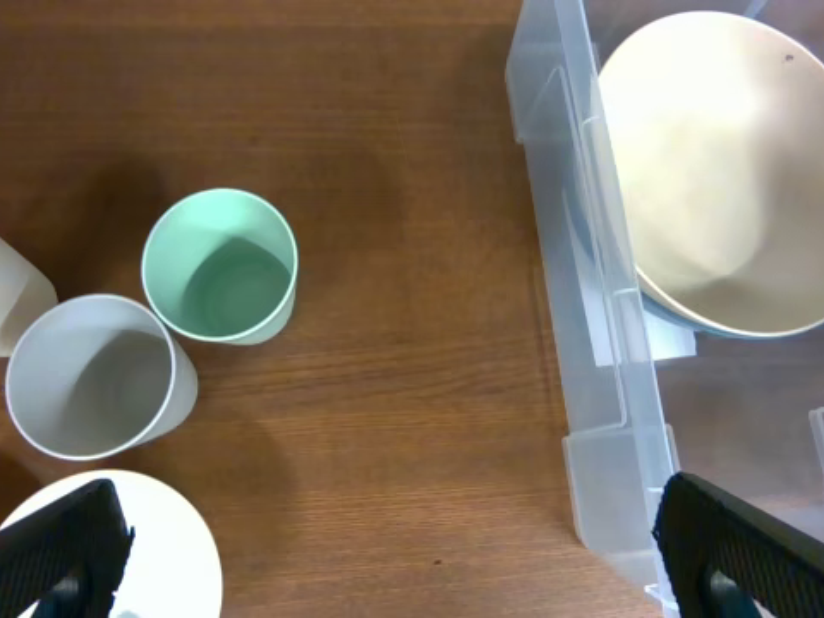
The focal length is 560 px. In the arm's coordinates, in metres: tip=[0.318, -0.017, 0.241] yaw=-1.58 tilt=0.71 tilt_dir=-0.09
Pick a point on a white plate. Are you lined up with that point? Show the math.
White plate: at (169, 589)
Going straight down, the gripper lands at: (367, 467)
Offset right in the image ~ -0.108 m
Offset up in the image ~ -0.066 m
Image right, in the arm's axes = (cos(yaw), sin(yaw)) = (cos(-1.58), sin(-1.58)) = (-0.009, -1.000)
Image up, in the arm's axes = (-sin(yaw), cos(yaw)) = (1.000, -0.009)
Move = offset right * image right + offset up * image up = -0.108 * (-0.009, -1.000) + (-0.066) * (1.000, -0.009) = (-0.065, 0.109) m
New position = tip + move = (0.318, -0.017) + (-0.065, 0.109) = (0.253, 0.092) m
Length of the move = sqrt((-0.065)**2 + 0.109**2) = 0.127 m
Lined up (within 0.02 m)? 0.127 >= 0.02, so no
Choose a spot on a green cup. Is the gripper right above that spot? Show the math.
Green cup: at (218, 260)
Going straight down, the gripper lands at: (367, 467)
Offset right in the image ~ -0.094 m
Offset up in the image ~ 0.123 m
Image right, in the arm's axes = (cos(yaw), sin(yaw)) = (cos(-1.58), sin(-1.58)) = (-0.009, -1.000)
Image up, in the arm's axes = (-sin(yaw), cos(yaw)) = (1.000, -0.009)
Move = offset right * image right + offset up * image up = -0.094 * (-0.009, -1.000) + 0.123 * (1.000, -0.009) = (0.124, 0.093) m
New position = tip + move = (0.318, -0.017) + (0.124, 0.093) = (0.442, 0.076) m
Length of the move = sqrt(0.124**2 + 0.093**2) = 0.155 m
Lined up (within 0.02 m)? 0.155 >= 0.02, so no
